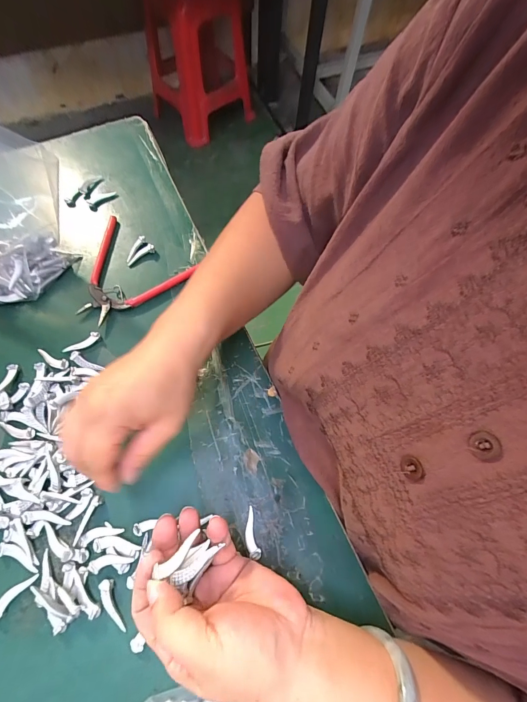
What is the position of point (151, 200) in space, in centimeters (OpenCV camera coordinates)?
(-14.4, -18.9, 41.3)

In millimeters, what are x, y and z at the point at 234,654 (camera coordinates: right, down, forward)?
(-15, 156, 149)

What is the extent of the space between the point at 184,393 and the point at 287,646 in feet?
0.528

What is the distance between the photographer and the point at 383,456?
0.186 metres

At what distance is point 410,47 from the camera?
0.624ft

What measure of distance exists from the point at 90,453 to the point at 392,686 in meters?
0.223

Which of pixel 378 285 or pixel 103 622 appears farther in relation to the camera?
pixel 103 622

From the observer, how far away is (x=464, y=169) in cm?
16.6

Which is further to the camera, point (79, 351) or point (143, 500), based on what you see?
point (79, 351)

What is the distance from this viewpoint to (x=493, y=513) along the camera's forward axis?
0.481 ft

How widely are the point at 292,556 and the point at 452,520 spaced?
141mm

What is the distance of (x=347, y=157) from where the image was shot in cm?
24.1

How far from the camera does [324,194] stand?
0.258 meters

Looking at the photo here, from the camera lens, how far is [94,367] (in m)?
0.309

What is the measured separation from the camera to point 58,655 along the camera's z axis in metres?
0.213

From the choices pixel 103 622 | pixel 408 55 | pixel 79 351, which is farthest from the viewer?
pixel 79 351

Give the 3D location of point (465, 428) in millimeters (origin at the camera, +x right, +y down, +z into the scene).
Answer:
(101, 40, 160)

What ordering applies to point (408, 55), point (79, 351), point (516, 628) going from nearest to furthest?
point (516, 628)
point (408, 55)
point (79, 351)

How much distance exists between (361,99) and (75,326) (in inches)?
12.43

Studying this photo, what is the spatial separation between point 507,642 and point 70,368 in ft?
1.200

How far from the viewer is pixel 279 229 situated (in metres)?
0.287

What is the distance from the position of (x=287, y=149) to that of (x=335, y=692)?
0.395 metres

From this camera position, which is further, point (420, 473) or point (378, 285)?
point (378, 285)
